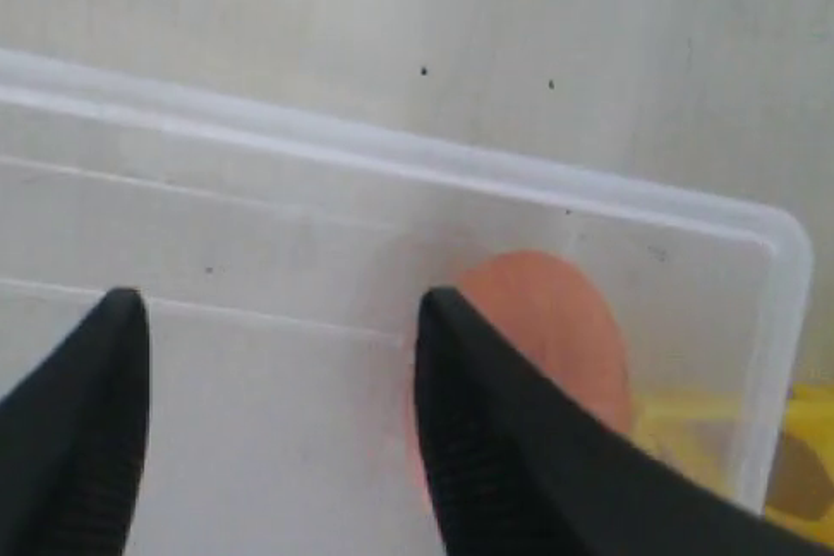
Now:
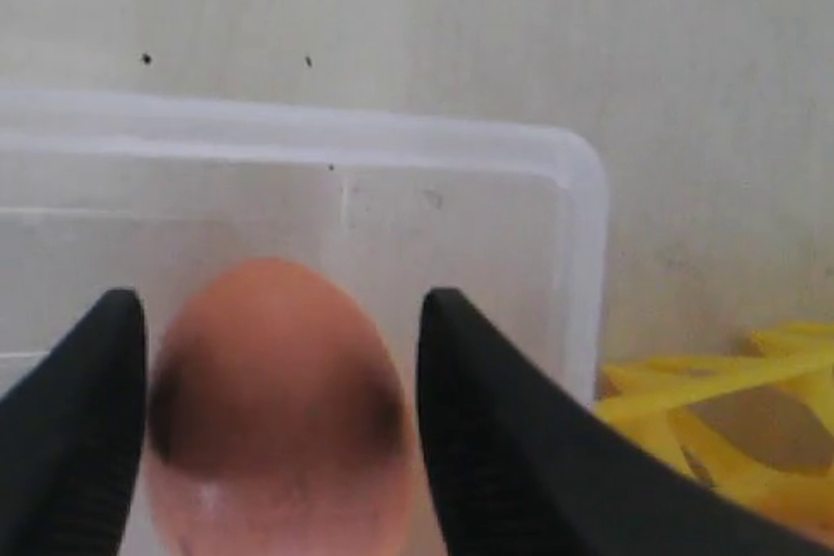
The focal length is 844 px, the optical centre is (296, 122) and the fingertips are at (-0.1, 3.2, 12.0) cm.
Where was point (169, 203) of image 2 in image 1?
[428, 222]
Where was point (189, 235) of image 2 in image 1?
[444, 251]
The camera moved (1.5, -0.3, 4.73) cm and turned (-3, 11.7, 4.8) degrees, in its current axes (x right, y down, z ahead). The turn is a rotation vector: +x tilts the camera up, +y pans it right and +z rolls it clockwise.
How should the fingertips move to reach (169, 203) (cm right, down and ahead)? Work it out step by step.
In image 1: (428, 222)
Lens distortion: small
Corrected for the turn = (428, 222) rotated by (3, -11.7, -4.8) degrees = (260, 172)
Shift in x = 260 − 169 = 91 px
Pixels from centre = 260 − 296 = -36 px
Depth = (focal length × move right − pixels from centre × move ahead) / shift = (844 × 1.5 − (-36) × 4.73) / 91 = (1266 − (-170.28)) / 91 = 1436.28 / 91 = 15.8 cm
Right of the camera = (x − centre x) × depth / focal length = (169 − 296) × 15.8 / 844 = -2.4 cm
Down from the camera = (y − centre y) × depth / focal length = (203 − 122) × 15.8 / 844 = 1.5 cm
From the fingertips = (right, down, depth) − fingertips = (-2.4, 1.5, 15.8) − (-0.1, 3.2, 12.0) = (-2.3, -1.7, 3.8) cm
Between the fingers? no
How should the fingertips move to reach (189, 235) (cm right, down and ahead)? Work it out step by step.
In image 1: (444, 251)
Lens distortion: small
Corrected for the turn = (444, 251) rotated by (3, -11.7, -4.8) degrees = (278, 199)
Shift in x = 278 − 189 = 89 px
Pixels from centre = 278 − 296 = -18 px
Depth = (focal length × move right − pixels from centre × move ahead) / shift = (844 × 1.5 − (-18) × 4.73) / 89 = (1266 − (-85.14)) / 89 = 1351.14 / 89 = 15.2 cm
Right of the camera = (x − centre x) × depth / focal length = (189 − 296) × 15.2 / 844 = -1.9 cm
Down from the camera = (y − centre y) × depth / focal length = (235 − 122) × 15.2 / 844 = 2.0 cm
From the fingertips = (right, down, depth) − fingertips = (-1.9, 2.0, 15.2) − (-0.1, 3.2, 12.0) = (-1.8, -1.2, 3.2) cm
Between the fingers? no
